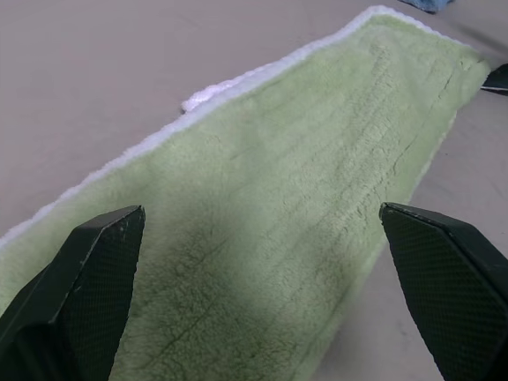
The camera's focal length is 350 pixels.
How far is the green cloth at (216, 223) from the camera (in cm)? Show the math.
True size ~ 10.5 cm
Endpoints: (156, 132), (313, 371)
Size in the image = sqrt((313 - 156)**2 + (371 - 132)**2) = 286 px
Distance from the camera = focal length * true size / size in the image = 350 * 10.5 / 286 = 12.8 cm
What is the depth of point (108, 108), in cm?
18.8
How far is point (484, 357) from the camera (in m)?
0.061
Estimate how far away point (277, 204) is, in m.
0.136
